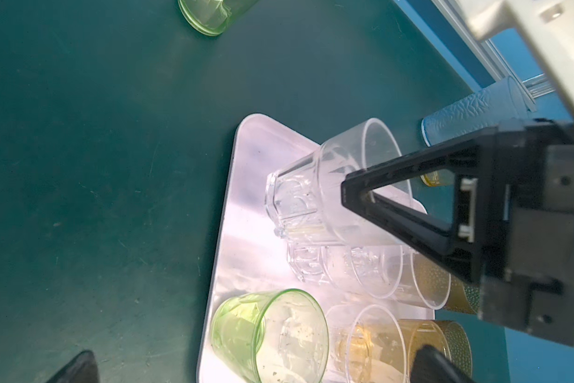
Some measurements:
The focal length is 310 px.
- How far is the tray at 249,257 beyond where the jaws currently end, along the gripper axis, in millimeters? Just the number.
= 174
